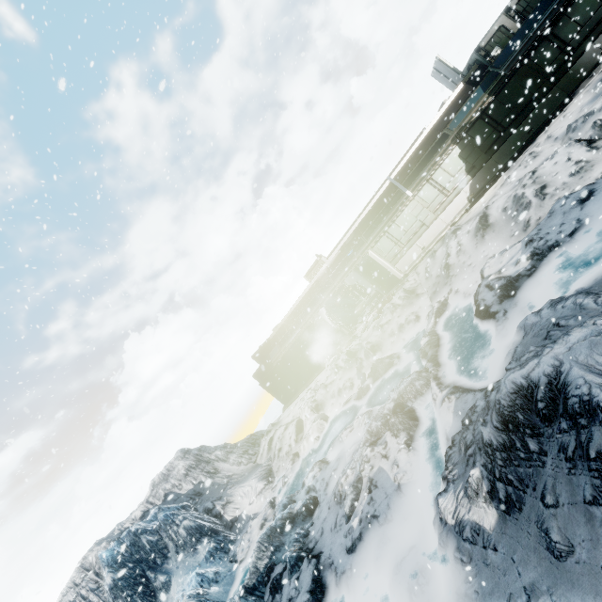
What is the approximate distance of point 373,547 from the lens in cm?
708

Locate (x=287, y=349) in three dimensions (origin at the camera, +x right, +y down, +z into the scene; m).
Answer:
(-1.05, 3.74, 23.23)

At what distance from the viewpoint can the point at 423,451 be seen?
8.02 meters

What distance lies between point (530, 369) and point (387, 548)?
5.24 metres

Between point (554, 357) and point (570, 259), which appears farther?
point (570, 259)

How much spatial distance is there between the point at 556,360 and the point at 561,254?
20.0 ft

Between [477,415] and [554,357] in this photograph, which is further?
[477,415]

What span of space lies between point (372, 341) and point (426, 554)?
10722mm

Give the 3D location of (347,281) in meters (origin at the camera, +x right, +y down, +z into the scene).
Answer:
(2.95, -1.22, 19.09)

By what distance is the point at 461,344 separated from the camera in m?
10.3

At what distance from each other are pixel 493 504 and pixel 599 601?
1579 millimetres

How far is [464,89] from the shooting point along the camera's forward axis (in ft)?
55.4

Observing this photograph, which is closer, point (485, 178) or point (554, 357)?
point (554, 357)

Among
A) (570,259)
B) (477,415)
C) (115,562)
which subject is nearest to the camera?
(477,415)

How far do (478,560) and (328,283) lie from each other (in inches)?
925

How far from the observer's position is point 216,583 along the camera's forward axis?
13.0 meters

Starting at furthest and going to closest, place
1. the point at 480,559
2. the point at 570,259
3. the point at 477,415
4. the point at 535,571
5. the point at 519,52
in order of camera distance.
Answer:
the point at 519,52, the point at 570,259, the point at 477,415, the point at 480,559, the point at 535,571

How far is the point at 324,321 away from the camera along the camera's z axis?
21.0 m

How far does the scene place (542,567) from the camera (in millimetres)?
3818

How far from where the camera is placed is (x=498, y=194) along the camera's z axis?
14008 millimetres

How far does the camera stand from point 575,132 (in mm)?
11523

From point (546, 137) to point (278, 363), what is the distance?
2039cm

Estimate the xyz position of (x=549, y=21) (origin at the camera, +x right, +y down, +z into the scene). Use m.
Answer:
(10.60, -11.93, 12.83)
